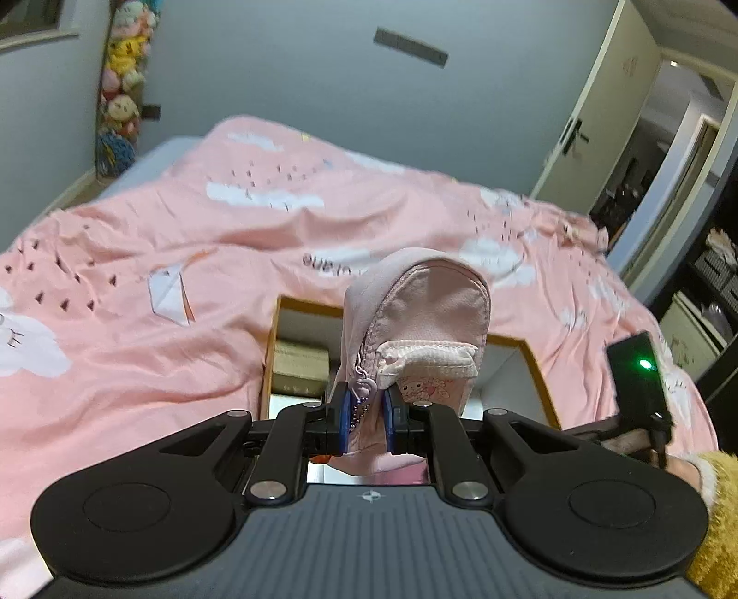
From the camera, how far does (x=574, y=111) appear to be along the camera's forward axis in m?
1.556

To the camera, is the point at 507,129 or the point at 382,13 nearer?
the point at 382,13

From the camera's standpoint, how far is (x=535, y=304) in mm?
701

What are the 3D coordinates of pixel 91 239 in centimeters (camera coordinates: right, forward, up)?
(-36.7, 33.5, 9.0)

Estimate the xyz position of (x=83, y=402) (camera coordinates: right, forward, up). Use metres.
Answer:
(-0.236, 0.201, -0.078)

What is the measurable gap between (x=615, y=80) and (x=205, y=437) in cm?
250.2

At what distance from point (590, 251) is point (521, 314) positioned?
849 millimetres

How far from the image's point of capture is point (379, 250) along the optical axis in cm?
57.6

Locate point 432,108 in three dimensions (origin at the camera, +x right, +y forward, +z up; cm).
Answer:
(34.9, 169.3, 112.5)

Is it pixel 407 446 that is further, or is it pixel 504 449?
pixel 407 446

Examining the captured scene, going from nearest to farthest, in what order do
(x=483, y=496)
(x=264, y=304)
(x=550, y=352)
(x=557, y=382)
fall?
(x=483, y=496) < (x=264, y=304) < (x=557, y=382) < (x=550, y=352)

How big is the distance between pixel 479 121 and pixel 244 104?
4.386 ft

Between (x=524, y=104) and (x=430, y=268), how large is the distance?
211.4 centimetres

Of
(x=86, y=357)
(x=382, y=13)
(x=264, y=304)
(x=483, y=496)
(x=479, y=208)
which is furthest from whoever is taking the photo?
(x=382, y=13)

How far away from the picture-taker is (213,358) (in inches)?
12.62

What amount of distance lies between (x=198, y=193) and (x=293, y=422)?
0.522 metres

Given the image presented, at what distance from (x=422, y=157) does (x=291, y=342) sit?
1.825 m

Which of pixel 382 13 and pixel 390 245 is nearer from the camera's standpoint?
pixel 390 245

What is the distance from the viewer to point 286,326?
0.336 m

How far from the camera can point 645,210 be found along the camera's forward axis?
257.2cm

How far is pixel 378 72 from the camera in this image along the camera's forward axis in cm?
154.1

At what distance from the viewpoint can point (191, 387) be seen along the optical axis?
0.945 ft

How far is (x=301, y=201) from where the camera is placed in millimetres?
591
